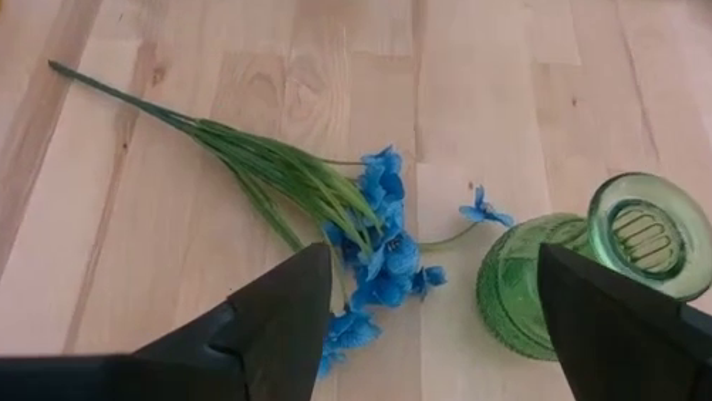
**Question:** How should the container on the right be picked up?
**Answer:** Grip it gently but firmly around its neck, since it looks like glass and could break or slip.

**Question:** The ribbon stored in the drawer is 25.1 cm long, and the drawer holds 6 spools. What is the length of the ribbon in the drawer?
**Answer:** 25.1 cm

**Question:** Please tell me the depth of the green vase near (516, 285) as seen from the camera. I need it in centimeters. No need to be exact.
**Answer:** 21 cm

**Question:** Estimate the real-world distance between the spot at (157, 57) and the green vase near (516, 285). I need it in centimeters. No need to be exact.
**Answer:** 29 cm

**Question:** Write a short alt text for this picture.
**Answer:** Blue flowers lying beside a green vase on a wooden tabletop, with black gripper fingers in the foreground.

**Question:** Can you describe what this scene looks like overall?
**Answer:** A bunch of blue flowers with long green stems and leaves lies on a light wooden surface. To its right is a green, textured, see-through vase with a wide rim. Dark gripper fingers reach in from the bottom of the view.

